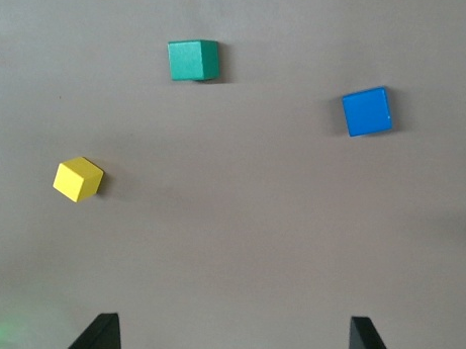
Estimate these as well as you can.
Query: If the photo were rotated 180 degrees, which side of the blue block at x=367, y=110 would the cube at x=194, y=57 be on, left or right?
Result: Right.
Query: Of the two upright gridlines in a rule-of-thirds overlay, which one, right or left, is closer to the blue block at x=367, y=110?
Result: Right.
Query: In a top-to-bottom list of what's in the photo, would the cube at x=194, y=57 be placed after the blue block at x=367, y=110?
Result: No.
